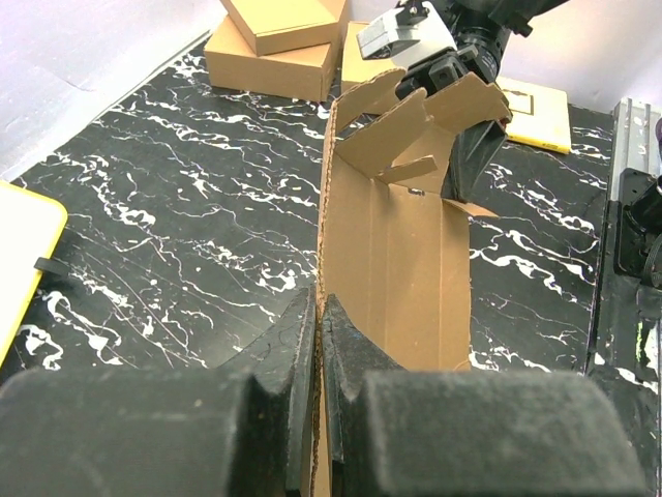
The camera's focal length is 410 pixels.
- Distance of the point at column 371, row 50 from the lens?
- 0.353 meters
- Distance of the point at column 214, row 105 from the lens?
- 0.624 meters
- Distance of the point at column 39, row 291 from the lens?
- 0.427 meters
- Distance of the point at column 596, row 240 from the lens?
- 0.509 meters
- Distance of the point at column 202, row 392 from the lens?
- 0.032 meters
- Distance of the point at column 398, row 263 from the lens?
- 0.273 meters
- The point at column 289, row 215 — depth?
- 0.505 meters
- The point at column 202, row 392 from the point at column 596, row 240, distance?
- 0.596 meters
